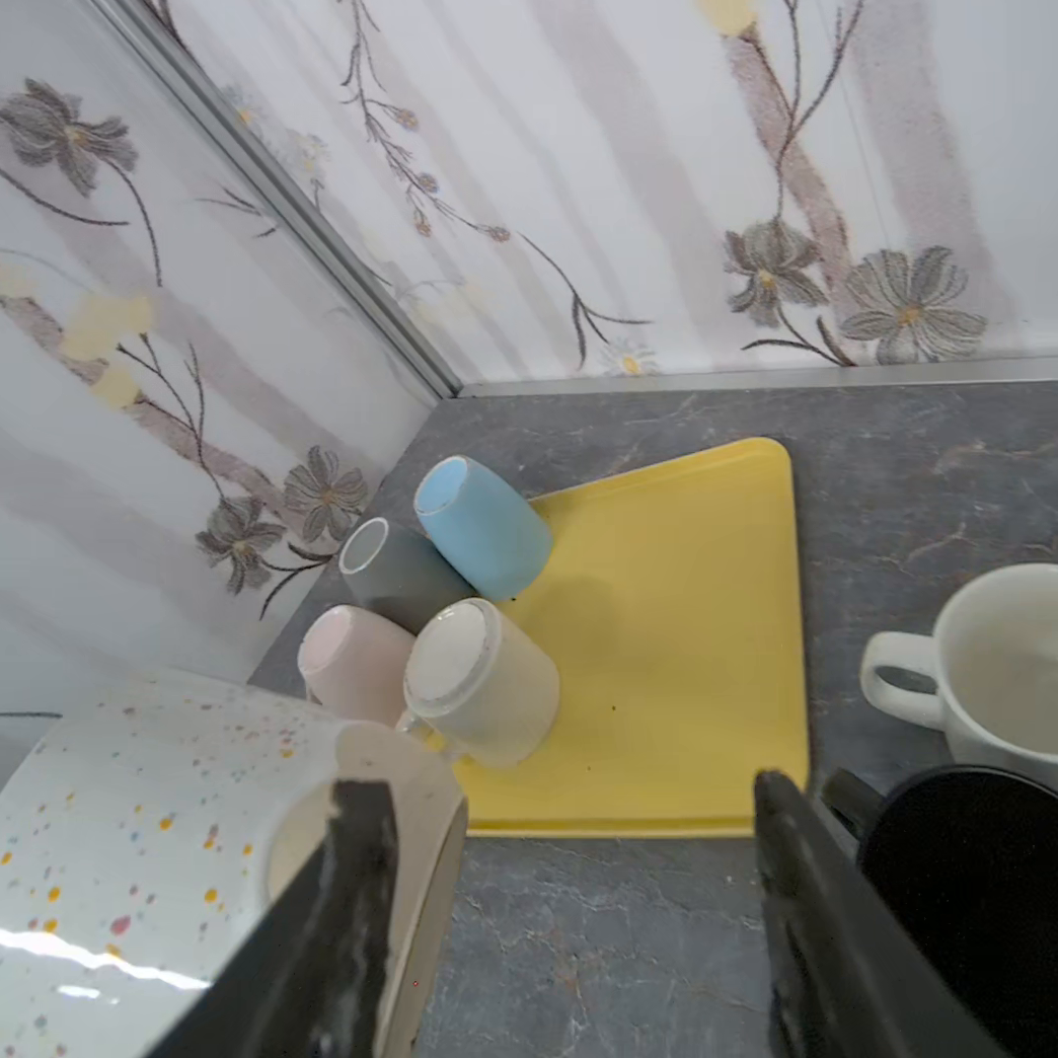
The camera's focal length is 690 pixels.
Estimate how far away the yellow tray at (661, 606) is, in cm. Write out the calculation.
Actual size ≈ 26.8 cm
Opposite edges: (616, 477), (636, 836)
Size in the image = √((636 - 616)² + (836 - 477)²) = 360 px
Depth = focal length · actual size / size in the image = 690 · 26.8 / 360 = 51.4 cm
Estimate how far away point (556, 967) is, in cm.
38.5
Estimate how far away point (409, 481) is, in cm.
81.6
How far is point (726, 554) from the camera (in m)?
0.497
